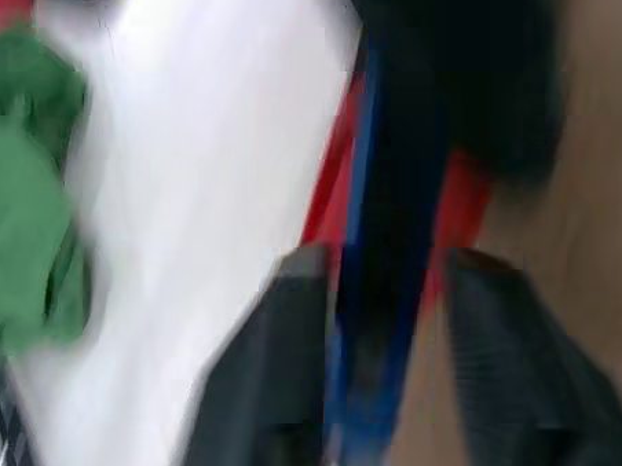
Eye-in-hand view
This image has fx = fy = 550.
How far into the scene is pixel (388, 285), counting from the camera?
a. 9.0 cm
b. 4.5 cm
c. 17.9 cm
a
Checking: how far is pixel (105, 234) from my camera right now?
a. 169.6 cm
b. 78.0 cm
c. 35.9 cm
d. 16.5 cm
c
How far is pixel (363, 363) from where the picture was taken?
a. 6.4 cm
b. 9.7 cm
b
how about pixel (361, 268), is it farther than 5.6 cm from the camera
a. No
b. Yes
b
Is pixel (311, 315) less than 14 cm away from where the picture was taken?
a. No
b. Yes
b
